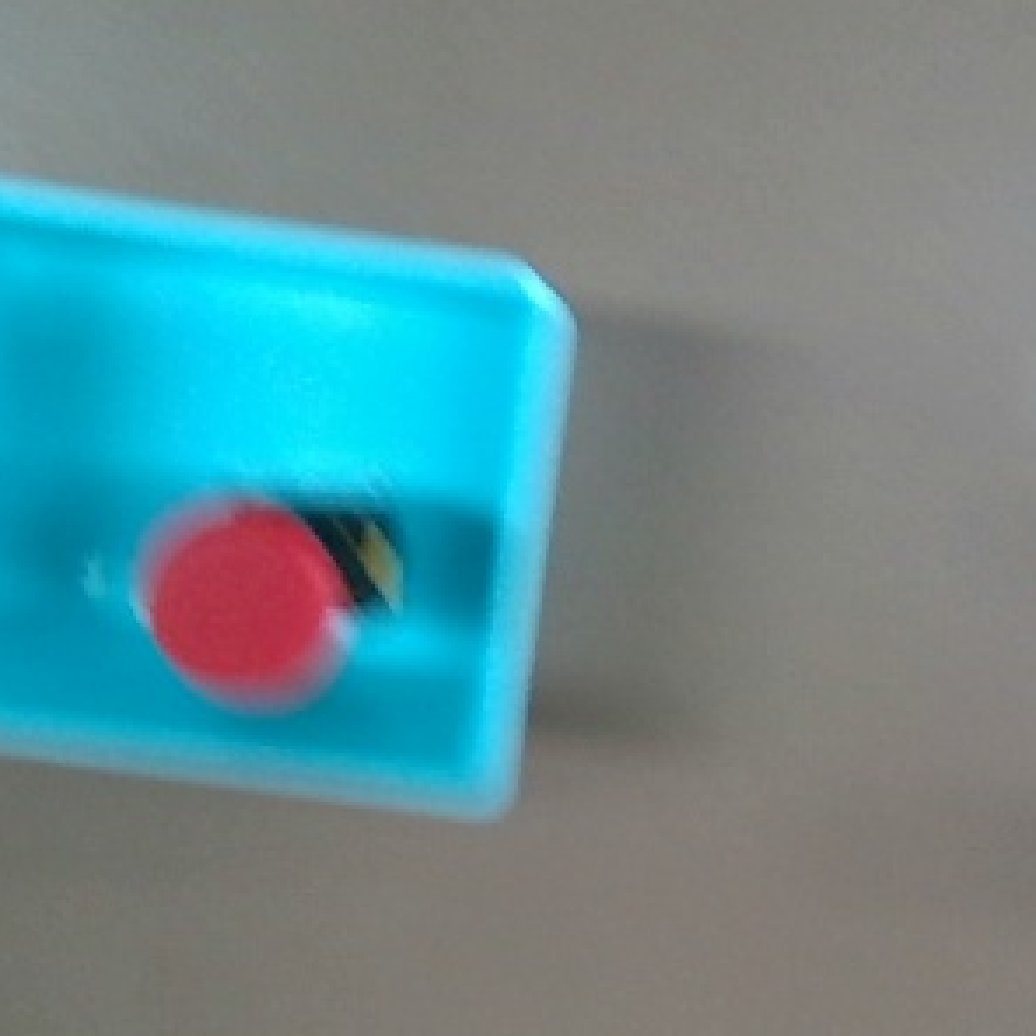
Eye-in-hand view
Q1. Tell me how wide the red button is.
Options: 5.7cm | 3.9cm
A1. 3.9cm

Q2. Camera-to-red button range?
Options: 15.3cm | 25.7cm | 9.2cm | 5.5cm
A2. 25.7cm

